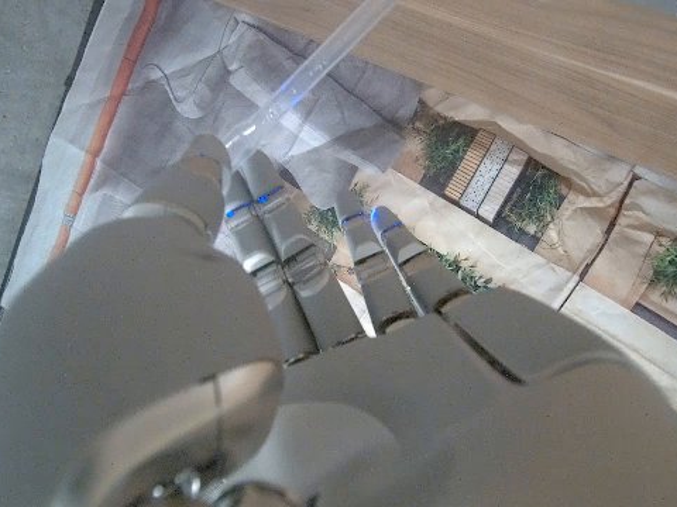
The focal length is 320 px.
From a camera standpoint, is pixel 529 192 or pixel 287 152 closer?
pixel 529 192

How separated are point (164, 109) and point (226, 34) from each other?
0.640ft

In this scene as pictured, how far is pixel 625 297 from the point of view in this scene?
46.0 cm

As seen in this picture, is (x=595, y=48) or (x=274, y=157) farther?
(x=274, y=157)

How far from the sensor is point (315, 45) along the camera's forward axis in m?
0.606

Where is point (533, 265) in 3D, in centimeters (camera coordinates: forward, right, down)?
(49.4, 30.8, 1.8)

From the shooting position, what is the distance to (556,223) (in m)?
0.490

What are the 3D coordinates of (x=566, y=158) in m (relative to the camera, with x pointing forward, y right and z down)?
(0.505, 0.364, -0.139)

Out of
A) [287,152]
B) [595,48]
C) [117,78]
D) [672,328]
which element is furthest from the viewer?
[117,78]

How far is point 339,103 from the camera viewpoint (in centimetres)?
60.6

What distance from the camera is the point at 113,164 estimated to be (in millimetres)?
729

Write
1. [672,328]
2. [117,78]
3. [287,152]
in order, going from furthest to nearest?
[117,78] > [287,152] > [672,328]

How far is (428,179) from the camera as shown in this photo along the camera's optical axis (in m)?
0.532

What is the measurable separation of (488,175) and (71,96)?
0.932 meters

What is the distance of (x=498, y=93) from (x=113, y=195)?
0.801 m

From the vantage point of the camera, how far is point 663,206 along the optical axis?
1.537 ft

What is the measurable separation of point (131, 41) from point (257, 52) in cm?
31.8

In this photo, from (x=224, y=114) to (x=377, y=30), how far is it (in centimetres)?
33.8

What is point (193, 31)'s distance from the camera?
680 millimetres

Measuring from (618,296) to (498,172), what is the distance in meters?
0.242

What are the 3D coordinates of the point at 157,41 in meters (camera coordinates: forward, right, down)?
(0.705, -0.397, -0.426)

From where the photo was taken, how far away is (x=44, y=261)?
0.792m

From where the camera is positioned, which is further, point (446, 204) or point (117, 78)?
point (117, 78)
